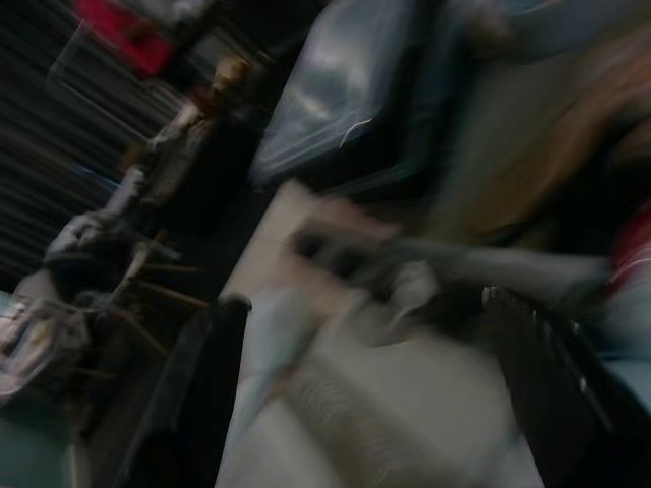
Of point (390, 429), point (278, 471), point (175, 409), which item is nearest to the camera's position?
point (175, 409)

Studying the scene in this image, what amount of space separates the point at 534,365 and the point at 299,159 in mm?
301

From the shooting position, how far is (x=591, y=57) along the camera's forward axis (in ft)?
0.76

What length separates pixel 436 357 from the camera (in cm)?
20.6

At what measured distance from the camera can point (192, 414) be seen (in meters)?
0.07

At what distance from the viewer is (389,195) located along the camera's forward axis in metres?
0.32

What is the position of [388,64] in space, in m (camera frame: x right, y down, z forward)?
(0.042, -0.128, 0.296)

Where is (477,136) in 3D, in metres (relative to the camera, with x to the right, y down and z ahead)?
(0.099, -0.071, 0.276)

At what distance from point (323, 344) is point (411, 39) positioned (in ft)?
0.75

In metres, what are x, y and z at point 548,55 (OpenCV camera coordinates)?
(0.139, -0.119, 0.261)

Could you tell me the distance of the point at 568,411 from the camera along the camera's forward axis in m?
0.07

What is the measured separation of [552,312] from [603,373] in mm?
17

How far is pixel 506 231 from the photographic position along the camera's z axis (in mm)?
210

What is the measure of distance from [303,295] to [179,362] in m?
0.27

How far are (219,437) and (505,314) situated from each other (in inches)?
2.67

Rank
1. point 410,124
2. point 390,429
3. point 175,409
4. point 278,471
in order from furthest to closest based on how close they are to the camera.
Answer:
point 410,124, point 278,471, point 390,429, point 175,409

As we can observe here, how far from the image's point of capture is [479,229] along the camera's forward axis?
0.23 m

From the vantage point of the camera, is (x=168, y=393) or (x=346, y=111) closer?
(x=168, y=393)

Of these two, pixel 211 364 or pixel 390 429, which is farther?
pixel 390 429

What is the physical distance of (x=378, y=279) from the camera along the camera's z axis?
0.25m

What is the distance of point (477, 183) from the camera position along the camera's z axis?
250 mm

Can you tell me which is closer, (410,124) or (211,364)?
(211,364)

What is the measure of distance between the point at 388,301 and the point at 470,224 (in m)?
0.07
